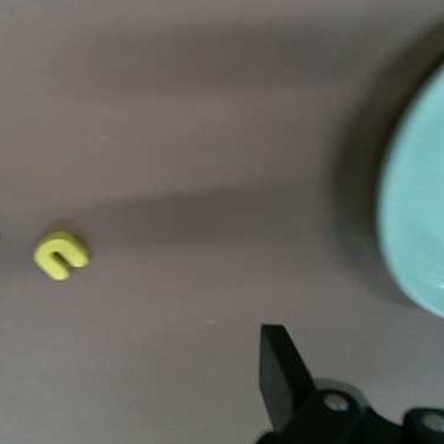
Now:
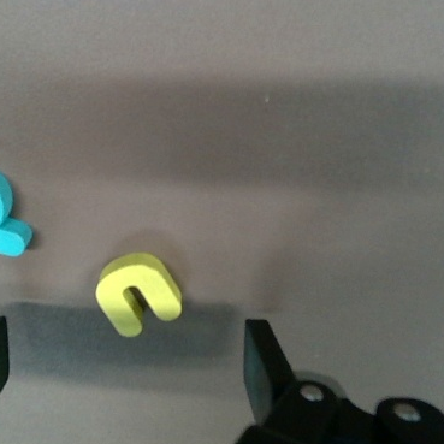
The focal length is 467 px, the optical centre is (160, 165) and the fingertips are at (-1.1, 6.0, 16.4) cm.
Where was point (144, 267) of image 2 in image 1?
[61, 240]
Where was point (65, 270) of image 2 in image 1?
[15, 248]
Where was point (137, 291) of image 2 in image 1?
[59, 253]
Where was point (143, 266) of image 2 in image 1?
[60, 239]
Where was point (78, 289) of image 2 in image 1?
[25, 258]
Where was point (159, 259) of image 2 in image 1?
[70, 233]
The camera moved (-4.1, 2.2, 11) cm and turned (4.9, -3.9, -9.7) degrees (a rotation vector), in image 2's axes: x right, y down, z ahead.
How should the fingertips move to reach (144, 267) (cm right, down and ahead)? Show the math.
Match in image 1: (61, 240)
Lens distortion: small
Without the rotation = (61, 240) rotated by (-4.9, 3.9, 9.7) degrees = (78, 265)
Parallax in x = 78 − 144 = -66 px
Pixels from centre = 78 − 160 = -82 px
Depth = (focal length × move right − pixels from centre × move ahead) / parallax = (467 × (-4.1) − (-82) × 11) / (-66) = (-1914.7 − (-902)) / (-66) = -1012.7 / (-66) = 15.3 cm
Right of the camera = (x − centre x) × depth / focal length = (144 − 160) × 15.3 / 467 = -0.5 cm
Down from the camera = (y − centre y) × depth / focal length = (267 − 165) × 15.3 / 467 = 3.3 cm
From the fingertips = (right, down, depth) − fingertips = (-0.5, 3.3, 15.3) − (-1.1, 6.0, 16.4) = (0.6, -2.7, -1.1) cm
Would the fingertips close on that exact spot? no
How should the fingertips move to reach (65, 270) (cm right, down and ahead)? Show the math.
Match in image 1: (15, 248)
Lens distortion: small
Without the rotation = (15, 248) rotated by (-4.9, 3.9, 9.7) degrees = (32, 265)
Parallax in x = 32 − 65 = -33 px
Pixels from centre = 32 − 160 = -128 px
Depth = (focal length × move right − pixels from centre × move ahead) / parallax = (467 × (-4.1) − (-128) × 11) / (-33) = (-1914.7 − (-1408)) / (-33) = -506.7 / (-33) = 15.4 cm
Right of the camera = (x − centre x) × depth / focal length = (65 − 160) × 15.4 / 467 = -3.1 cm
Down from the camera = (y − centre y) × depth / focal length = (270 − 165) × 15.4 / 467 = 3.5 cm
From the fingertips = (right, down, depth) − fingertips = (-3.1, 3.5, 15.4) − (-1.1, 6.0, 16.4) = (-2.0, -2.5, -1.0) cm
Would the fingertips close on that exact spot? no
